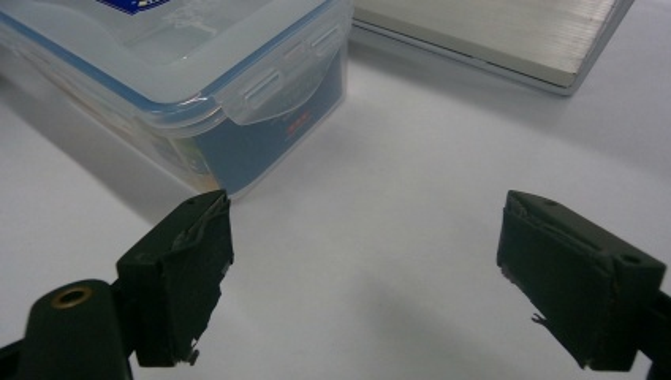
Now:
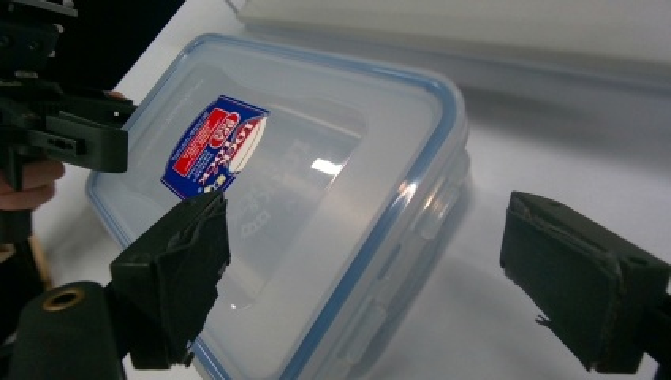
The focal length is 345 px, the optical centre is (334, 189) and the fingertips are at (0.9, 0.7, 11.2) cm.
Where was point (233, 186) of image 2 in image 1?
[169, 3]
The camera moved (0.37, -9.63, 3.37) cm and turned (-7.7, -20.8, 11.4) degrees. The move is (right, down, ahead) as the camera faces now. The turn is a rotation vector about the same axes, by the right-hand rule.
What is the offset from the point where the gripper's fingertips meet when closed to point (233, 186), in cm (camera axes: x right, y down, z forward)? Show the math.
Match in image 1: (169, 3)
Lens distortion: small
With the camera's turn undone = (169, 3) rotated by (7.7, 20.8, -11.4) degrees = (263, -11)
Parallax in y = -11 - 186 = -197 px
Pixels from centre = -11 - 189 = -200 px
Depth = (focal length · move down - pixels from centre · move ahead) / parallax = (345 · (-9.63) - (-200) · 3.37) / (-197) = (-3322.35 - (-674)) / (-197) = -2648.35 / (-197) = 13.4 cm
Right of the camera = (x - centre x) · depth / focal length = (233 - 334) · 13.4 / 345 = -3.9 cm
Down from the camera = (y - centre y) · depth / focal length = (186 - 189) · 13.4 / 345 = -0.1 cm
Offset = (right, down, depth) - fingertips = (-3.9, -0.1, 13.4) - (0.9, 0.7, 11.2) = (-4.8, -0.8, 2.2) cm
Between the fingers? no
